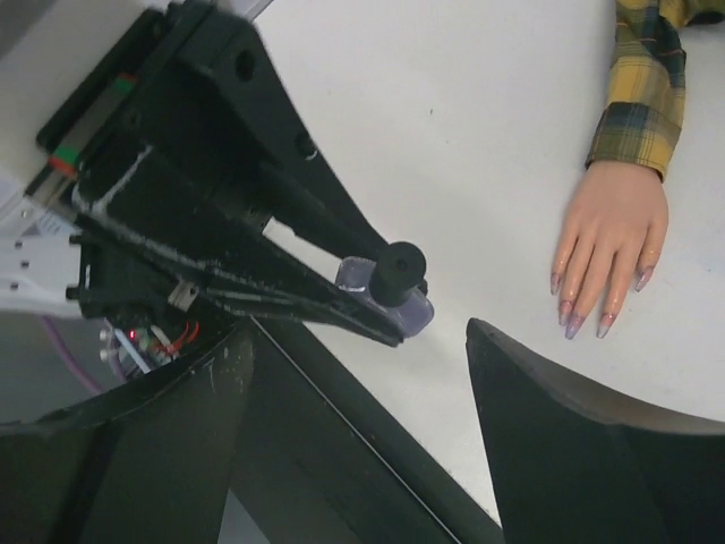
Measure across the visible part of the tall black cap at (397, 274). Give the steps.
Physical size ≈ 1.4 cm
Opposite edges: (375, 265), (418, 284)
Size in pixels = √((418 − 375)² + (284 − 265)²) = 47 px
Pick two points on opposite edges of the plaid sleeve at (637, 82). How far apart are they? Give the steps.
Physical size ≈ 7.4 cm
Opposite edges: (609, 77), (685, 91)
Size in pixels = √((685 − 609)² + (91 − 77)²) = 77 px
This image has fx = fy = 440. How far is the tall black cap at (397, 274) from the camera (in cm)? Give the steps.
Depth = focal length × physical size / size in pixels = 440 × 1.4 / 47 = 13.1 cm
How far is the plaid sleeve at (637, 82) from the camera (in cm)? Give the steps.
Depth = focal length × physical size / size in pixels = 440 × 7.4 / 77 = 42.3 cm
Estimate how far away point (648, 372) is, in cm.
39.1
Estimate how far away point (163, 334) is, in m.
0.49
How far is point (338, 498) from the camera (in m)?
0.41
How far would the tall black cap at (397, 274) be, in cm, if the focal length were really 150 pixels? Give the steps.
Depth = focal length × physical size / size in pixels = 150 × 1.4 / 47 = 4.5 cm
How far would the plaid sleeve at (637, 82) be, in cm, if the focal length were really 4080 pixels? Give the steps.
Depth = focal length × physical size / size in pixels = 4080 × 7.4 / 77 = 392.1 cm
